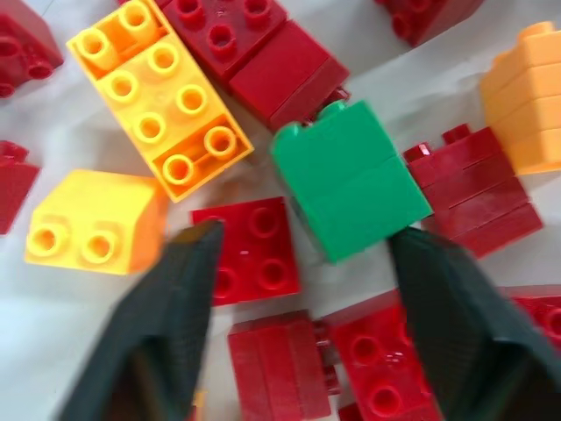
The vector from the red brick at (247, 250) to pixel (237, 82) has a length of five centimetres.
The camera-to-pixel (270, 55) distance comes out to eleven centimetres.
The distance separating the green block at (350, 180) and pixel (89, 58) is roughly nine centimetres.
